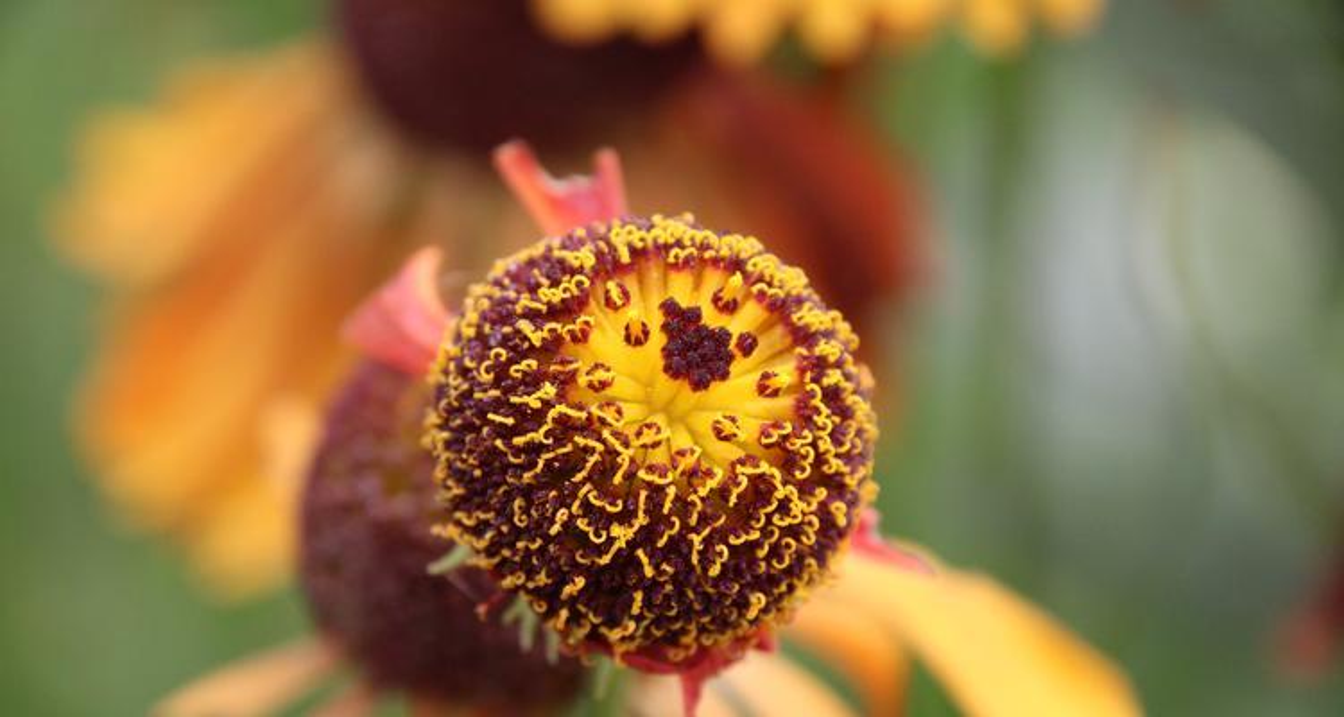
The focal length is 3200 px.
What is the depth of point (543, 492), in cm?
12.3
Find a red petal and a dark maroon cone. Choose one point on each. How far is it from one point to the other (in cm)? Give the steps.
Red petal: at (563, 192), depth: about 13.4 cm
Dark maroon cone: at (395, 560), depth: about 15.2 cm
Gap across the image: about 1.9 cm
Depth gap = 15.2 - 13.4 = 1.8 cm
Straight-line distance = sqrt(gap across the image^2 + depth gap^2) = sqrt(1.9^2 + 1.8^2) = 2.6 cm
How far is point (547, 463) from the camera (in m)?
0.12
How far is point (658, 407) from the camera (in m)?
0.12
